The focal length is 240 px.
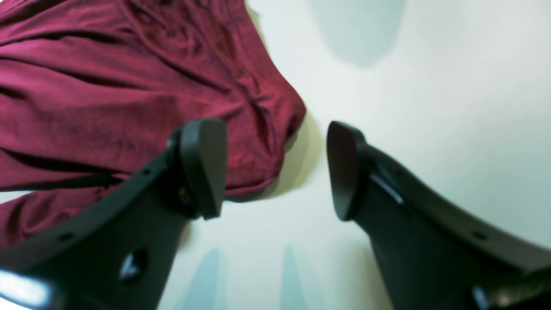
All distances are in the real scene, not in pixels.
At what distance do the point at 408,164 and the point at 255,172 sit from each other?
0.119 meters

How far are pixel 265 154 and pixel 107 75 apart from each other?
16.8 cm

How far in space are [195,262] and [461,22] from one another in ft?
1.051

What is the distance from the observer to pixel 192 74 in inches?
8.49

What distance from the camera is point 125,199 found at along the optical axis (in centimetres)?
6.4

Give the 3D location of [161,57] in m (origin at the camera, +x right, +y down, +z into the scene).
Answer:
(-0.108, -0.093, 0.222)

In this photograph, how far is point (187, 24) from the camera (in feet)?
0.785

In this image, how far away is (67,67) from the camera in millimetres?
220

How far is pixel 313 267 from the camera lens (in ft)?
0.544

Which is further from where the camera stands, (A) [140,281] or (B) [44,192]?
(B) [44,192]

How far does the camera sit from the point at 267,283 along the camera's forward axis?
0.164 meters

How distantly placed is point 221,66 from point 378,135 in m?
0.155

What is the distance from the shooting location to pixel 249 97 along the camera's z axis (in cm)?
20.7

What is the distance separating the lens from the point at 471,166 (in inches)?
7.12

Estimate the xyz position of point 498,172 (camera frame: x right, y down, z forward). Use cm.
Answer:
(17.0, 1.3, 17.9)

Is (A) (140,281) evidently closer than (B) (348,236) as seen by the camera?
Yes

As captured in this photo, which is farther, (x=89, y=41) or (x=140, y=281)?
(x=89, y=41)

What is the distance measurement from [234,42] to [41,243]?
0.726 ft

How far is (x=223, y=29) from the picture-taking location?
0.235 m

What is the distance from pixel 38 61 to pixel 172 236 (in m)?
0.269

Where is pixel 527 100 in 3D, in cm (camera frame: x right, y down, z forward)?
(21.3, -4.7, 19.7)
